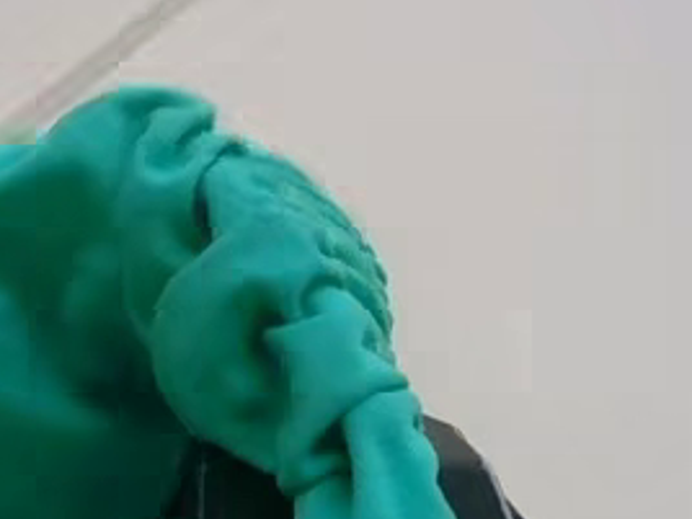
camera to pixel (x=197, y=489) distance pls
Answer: Its depth is about 6.9 cm.
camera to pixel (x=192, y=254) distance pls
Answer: Its depth is about 7.9 cm.
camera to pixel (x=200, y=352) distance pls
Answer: Its depth is about 7.3 cm.
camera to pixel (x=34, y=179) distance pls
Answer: Its depth is about 8.5 cm.
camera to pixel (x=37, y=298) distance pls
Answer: Its depth is about 8.7 cm.
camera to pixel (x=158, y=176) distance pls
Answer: Its depth is about 8.0 cm.
